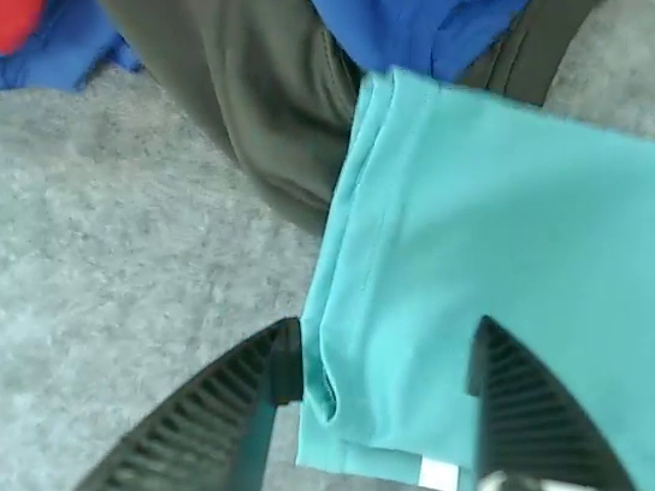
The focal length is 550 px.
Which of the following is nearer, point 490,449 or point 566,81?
point 490,449

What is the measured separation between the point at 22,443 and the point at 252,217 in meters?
0.12

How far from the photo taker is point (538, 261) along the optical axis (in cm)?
18.7

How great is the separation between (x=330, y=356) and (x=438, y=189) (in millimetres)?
64

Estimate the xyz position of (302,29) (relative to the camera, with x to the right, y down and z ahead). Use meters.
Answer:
(-0.007, -0.063, 0.159)

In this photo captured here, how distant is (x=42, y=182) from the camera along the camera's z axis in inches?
7.29

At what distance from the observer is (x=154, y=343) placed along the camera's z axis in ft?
0.64

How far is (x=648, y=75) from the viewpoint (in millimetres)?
181

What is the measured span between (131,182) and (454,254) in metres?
0.11

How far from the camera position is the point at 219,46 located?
16.0 cm

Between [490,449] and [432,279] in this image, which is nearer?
[490,449]

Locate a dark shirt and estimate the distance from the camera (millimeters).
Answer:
(253,86), 163 millimeters

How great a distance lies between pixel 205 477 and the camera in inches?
3.27

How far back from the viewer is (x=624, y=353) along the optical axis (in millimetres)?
195

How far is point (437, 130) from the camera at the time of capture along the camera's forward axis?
167mm

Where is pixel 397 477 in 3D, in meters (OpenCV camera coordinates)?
(0.025, 0.083, 0.199)

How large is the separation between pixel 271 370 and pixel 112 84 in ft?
0.39
